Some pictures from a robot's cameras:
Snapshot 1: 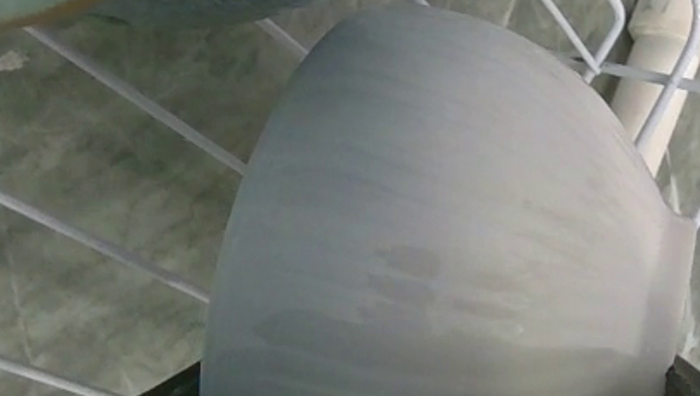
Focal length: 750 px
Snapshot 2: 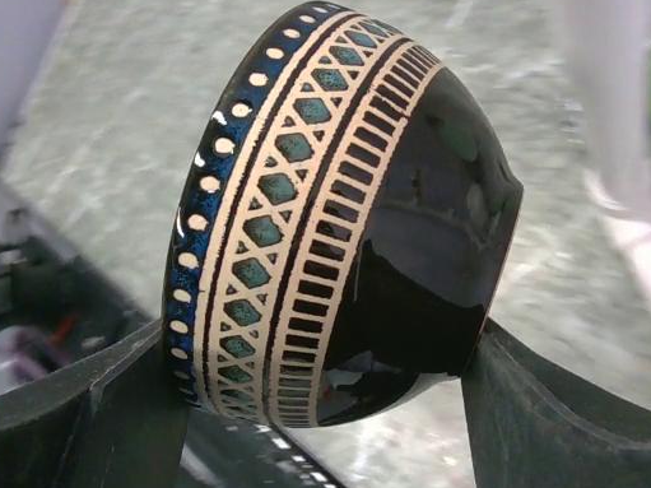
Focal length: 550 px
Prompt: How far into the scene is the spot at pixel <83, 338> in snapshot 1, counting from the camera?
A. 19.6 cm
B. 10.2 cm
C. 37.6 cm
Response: A. 19.6 cm

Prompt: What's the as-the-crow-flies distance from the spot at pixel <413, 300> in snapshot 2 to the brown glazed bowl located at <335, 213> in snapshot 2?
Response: 2.4 cm

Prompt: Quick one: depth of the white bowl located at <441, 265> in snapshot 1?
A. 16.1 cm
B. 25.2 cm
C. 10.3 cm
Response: C. 10.3 cm

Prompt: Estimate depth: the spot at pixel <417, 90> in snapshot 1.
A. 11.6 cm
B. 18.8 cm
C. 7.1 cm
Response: A. 11.6 cm

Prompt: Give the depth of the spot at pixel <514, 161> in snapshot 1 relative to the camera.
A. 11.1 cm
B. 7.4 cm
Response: A. 11.1 cm

